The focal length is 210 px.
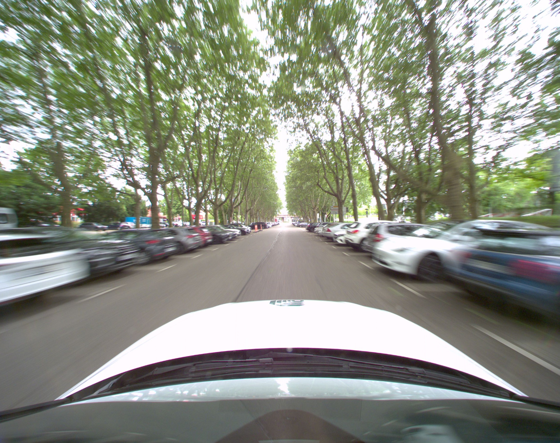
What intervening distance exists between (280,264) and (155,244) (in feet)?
16.6

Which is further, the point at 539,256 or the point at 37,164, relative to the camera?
the point at 37,164

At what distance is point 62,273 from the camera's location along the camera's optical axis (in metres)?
4.17

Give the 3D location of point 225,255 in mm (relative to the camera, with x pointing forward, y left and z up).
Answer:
(9530, 2665, -1591)

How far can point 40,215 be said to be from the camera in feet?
103

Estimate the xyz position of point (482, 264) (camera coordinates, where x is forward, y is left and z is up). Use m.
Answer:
(3.78, -3.59, -0.79)

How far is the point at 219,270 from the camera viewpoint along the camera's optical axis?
647 cm

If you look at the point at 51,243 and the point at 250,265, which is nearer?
the point at 51,243

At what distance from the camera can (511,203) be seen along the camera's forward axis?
115 ft

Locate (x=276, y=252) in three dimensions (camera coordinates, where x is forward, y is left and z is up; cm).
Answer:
(1007, 37, -152)

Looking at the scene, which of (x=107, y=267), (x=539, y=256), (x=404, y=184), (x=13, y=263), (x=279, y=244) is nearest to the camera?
(x=539, y=256)

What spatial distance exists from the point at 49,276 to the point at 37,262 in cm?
32

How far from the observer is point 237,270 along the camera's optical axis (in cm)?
635

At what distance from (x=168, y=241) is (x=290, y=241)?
8819 mm

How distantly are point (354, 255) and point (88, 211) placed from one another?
165ft

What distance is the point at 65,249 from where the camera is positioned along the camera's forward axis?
4.31 m

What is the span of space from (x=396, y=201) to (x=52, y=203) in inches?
2025

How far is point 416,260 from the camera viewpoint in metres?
5.35

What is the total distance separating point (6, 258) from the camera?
134 inches

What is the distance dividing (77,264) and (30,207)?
39085mm

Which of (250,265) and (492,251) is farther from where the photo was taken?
(250,265)

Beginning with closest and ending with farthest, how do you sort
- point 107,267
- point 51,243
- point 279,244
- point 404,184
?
point 51,243
point 107,267
point 279,244
point 404,184

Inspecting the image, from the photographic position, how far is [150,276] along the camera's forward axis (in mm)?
6077
